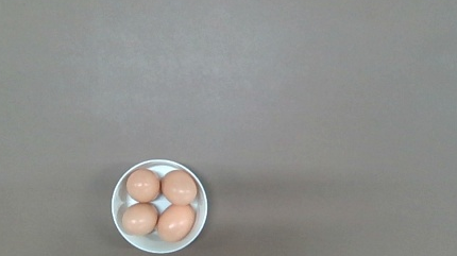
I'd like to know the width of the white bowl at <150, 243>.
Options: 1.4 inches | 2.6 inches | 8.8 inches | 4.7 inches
4.7 inches
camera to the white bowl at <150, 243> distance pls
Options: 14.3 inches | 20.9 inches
20.9 inches
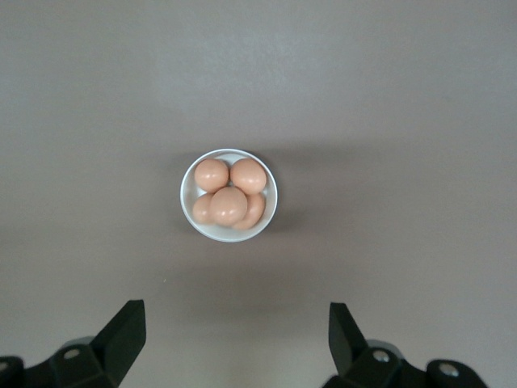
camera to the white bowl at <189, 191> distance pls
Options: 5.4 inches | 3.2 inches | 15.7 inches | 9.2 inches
15.7 inches
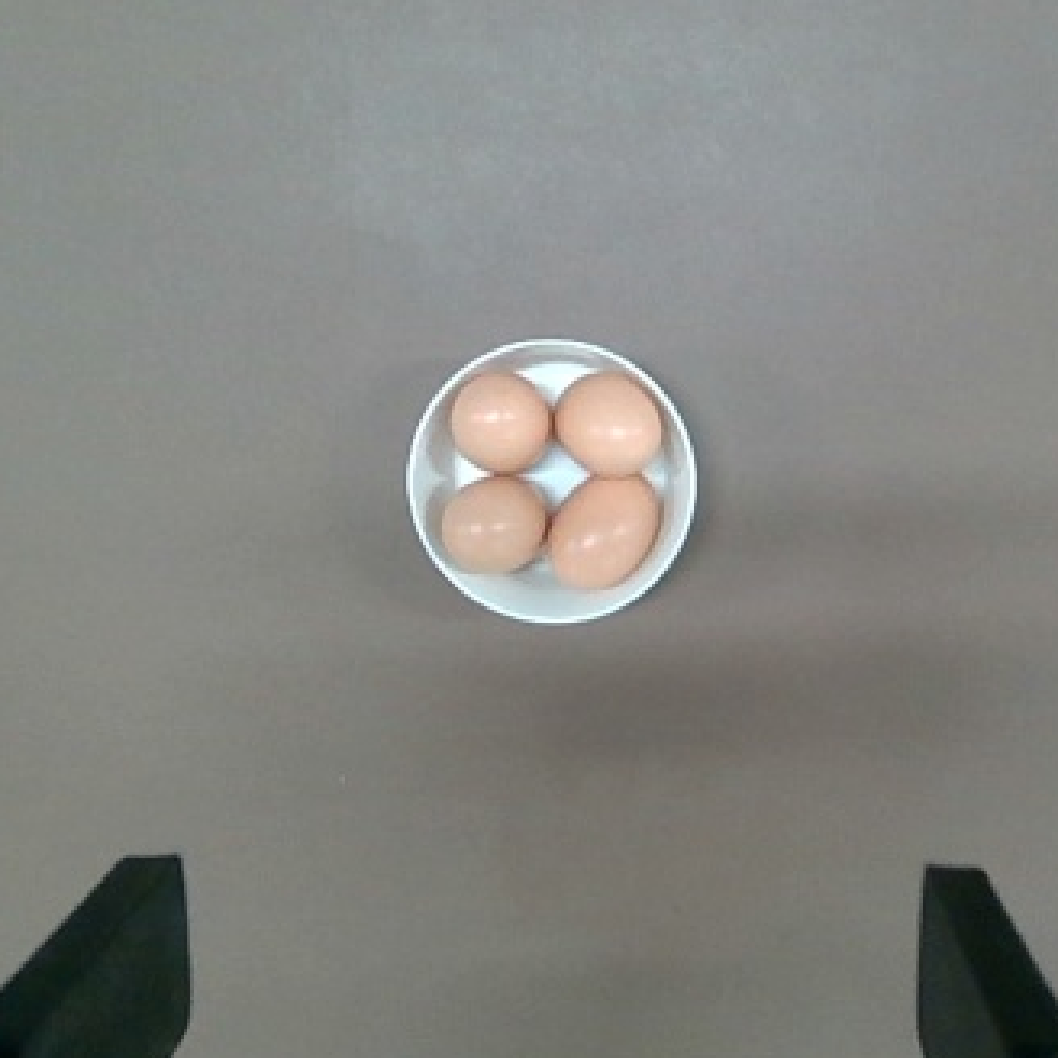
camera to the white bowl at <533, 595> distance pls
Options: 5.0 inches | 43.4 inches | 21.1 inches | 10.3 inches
21.1 inches
